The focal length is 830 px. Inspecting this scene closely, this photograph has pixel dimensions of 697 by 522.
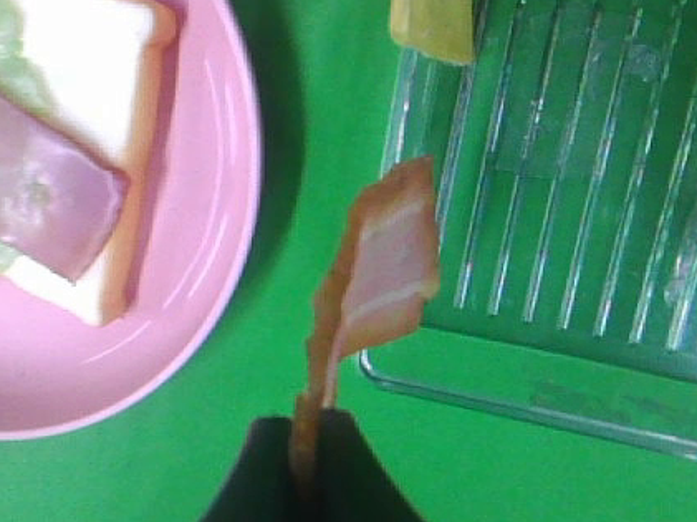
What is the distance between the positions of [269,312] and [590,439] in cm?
11.6

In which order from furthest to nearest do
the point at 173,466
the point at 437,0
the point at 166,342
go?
the point at 173,466 → the point at 166,342 → the point at 437,0

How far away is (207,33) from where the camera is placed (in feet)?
0.85

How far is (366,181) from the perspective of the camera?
276 millimetres

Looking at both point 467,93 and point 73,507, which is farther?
point 73,507

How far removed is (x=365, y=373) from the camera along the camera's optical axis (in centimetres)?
29.2

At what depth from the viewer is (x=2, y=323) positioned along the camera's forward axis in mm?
304

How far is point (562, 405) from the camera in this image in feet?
0.93

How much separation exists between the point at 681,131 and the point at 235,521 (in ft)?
0.70

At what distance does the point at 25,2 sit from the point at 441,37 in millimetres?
127

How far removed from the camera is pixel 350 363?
0.961 ft

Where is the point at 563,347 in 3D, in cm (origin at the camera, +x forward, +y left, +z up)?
(27.8, -7.0, -2.8)

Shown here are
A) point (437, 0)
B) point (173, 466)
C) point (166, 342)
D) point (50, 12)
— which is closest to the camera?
point (437, 0)

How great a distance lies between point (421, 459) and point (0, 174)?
174 mm

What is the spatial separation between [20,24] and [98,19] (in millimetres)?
26

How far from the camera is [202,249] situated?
0.28 metres

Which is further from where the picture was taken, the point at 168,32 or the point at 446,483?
the point at 446,483

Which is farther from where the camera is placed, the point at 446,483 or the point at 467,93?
the point at 446,483

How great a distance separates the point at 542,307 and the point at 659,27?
9.1cm

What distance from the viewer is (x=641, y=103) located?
0.26 m

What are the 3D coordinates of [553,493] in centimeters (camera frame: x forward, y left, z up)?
(29.0, -7.0, -7.9)

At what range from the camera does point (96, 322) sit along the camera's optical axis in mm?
280

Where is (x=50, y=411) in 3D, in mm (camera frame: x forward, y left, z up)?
(288, 106, -54)
